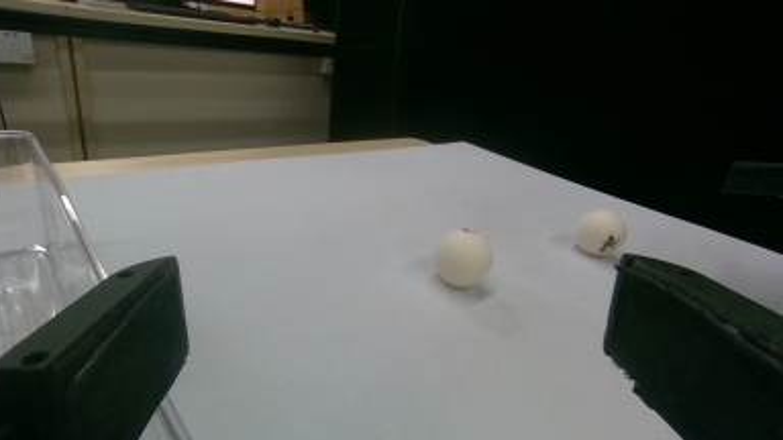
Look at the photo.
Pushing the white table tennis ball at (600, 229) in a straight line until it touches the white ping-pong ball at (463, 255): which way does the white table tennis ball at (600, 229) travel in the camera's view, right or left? left
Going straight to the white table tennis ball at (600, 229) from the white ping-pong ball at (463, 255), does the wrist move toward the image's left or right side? right
